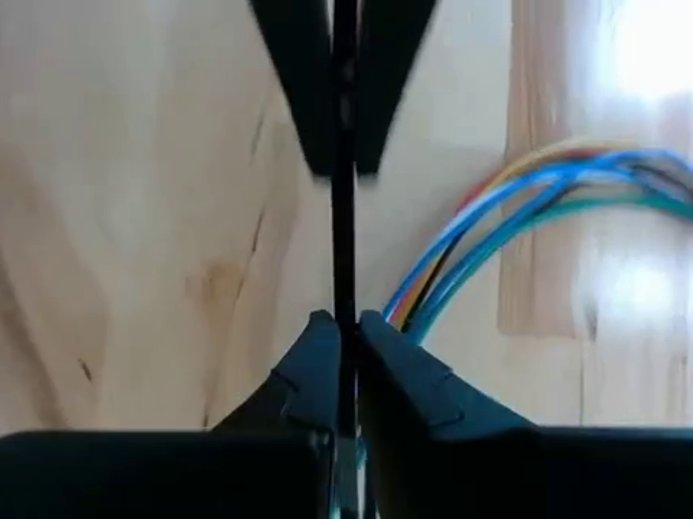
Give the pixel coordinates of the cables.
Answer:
(546, 202)

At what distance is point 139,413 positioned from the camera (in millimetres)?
134

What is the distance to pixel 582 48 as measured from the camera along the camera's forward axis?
0.183 meters

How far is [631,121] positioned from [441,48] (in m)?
0.085

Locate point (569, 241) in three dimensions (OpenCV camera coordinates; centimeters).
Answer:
(8.3, -0.7, 18.1)

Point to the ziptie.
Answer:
(344,216)

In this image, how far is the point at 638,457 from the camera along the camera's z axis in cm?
3.7

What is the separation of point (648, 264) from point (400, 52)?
172mm

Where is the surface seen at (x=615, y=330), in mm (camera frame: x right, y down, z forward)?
(105, 28, 190)

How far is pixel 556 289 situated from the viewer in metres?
0.180

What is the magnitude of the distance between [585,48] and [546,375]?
12.5 cm

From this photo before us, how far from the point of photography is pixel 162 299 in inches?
5.32

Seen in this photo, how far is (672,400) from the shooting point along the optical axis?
0.200 m

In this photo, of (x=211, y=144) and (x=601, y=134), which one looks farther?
(x=601, y=134)

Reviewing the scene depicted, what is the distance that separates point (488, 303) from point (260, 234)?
8.5 cm

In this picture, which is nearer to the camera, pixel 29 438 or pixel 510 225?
pixel 29 438

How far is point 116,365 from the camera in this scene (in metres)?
0.131

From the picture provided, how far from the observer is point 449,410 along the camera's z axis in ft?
0.210

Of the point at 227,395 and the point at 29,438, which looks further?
the point at 227,395
